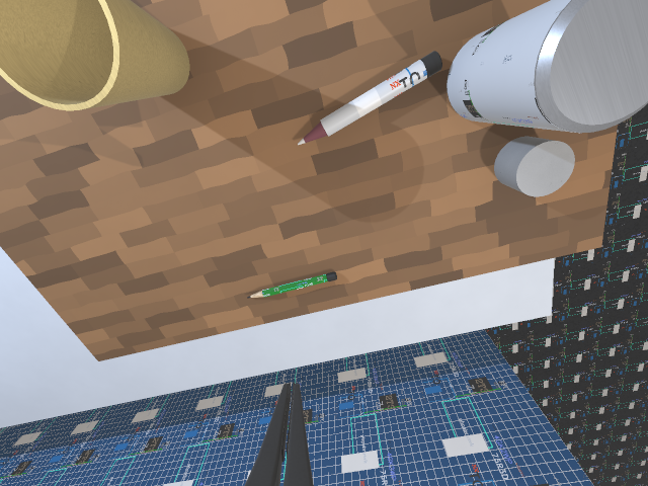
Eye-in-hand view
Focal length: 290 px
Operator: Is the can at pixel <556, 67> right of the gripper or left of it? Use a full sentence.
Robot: To bring the tool in line with the can at pixel <556, 67>, nudge it right.
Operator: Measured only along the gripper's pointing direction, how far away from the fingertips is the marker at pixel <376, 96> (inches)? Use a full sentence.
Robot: The marker at pixel <376, 96> lies ahead of the gripper tips, along the gripper axis, by 6.4 in.
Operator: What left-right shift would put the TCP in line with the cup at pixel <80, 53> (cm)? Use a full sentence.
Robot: The lateral offset of the cup at pixel <80, 53> from the gripper fingertips is 14.6 cm to the left.
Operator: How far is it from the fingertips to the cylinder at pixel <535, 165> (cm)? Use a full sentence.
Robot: The distance from the fingertips to the cylinder at pixel <535, 165> is 25.0 cm.
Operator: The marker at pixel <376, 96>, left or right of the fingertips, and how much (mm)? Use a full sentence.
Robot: In the left-right direction, the marker at pixel <376, 96> is displaced from the claw by 59 mm to the right.
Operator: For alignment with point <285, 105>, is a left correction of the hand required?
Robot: yes
